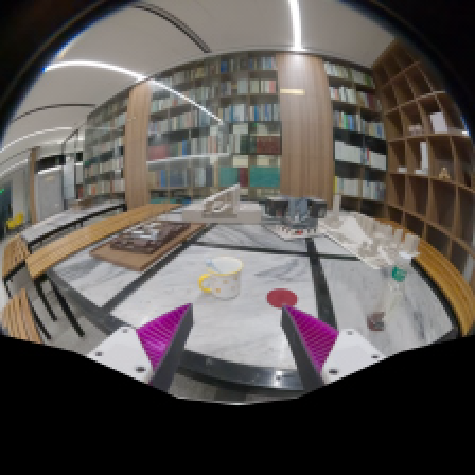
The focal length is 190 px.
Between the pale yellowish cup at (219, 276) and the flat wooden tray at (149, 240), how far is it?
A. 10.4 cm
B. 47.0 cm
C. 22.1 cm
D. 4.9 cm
B
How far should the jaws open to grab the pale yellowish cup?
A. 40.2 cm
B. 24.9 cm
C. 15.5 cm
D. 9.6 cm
D
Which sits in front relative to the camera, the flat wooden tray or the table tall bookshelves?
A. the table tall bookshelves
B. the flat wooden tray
B
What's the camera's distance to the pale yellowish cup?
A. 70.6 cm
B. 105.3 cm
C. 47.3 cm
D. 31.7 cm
C
